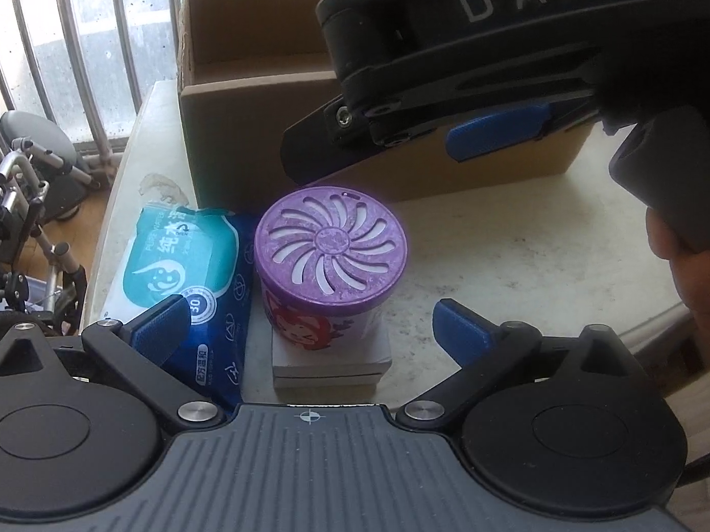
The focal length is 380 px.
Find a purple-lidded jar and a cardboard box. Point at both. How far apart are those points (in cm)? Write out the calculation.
Purple-lidded jar: pixel (329, 249), depth ~ 13.4 cm
Cardboard box: pixel (255, 65), depth ~ 41.3 cm
Offset across the image ~ 19.9 cm
Depth offset = 41.3 - 13.4 = 27.9 cm
Straight-line distance = sqrt(offset across the image**2 + depth offset**2) = sqrt(19.9**2 + 27.9**2) = 34.3 cm
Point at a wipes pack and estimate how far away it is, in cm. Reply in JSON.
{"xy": [198, 256], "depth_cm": 17.5}
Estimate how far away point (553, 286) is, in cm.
23.7
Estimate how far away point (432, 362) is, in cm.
19.8
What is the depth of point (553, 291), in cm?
23.4
